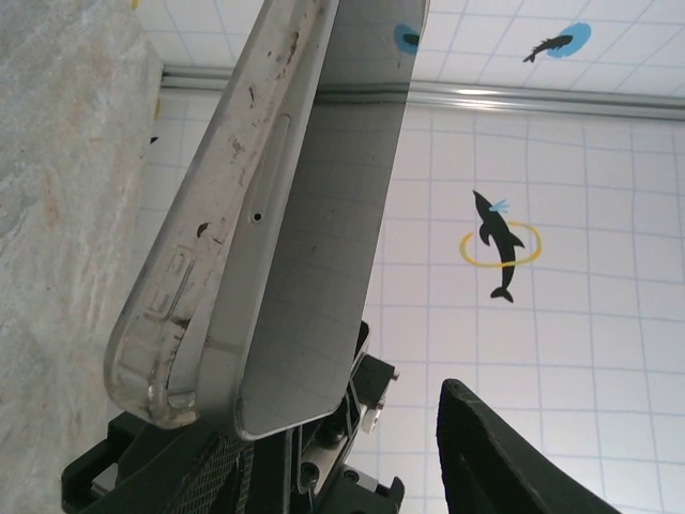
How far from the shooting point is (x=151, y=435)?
11.2 centimetres

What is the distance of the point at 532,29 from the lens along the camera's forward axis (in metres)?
0.58

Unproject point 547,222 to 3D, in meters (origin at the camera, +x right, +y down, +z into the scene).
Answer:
(0.344, -0.061, 0.695)

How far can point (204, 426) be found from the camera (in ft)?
0.23

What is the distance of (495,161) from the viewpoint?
713 millimetres

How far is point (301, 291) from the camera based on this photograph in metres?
0.10

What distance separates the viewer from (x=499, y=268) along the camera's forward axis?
0.68m

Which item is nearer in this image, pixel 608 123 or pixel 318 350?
pixel 318 350

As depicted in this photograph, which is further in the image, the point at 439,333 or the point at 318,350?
the point at 439,333

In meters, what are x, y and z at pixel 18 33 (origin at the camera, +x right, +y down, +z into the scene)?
(-0.278, -0.194, 0.358)

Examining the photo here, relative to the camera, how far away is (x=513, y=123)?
72.8 cm

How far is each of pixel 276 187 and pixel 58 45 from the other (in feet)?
1.57

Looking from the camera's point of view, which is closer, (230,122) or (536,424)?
(230,122)

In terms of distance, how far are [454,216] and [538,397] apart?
1.018 feet

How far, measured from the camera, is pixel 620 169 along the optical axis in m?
0.72

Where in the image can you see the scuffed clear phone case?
(214, 246)

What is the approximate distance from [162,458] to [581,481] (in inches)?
29.21

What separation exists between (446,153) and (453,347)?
0.32 m
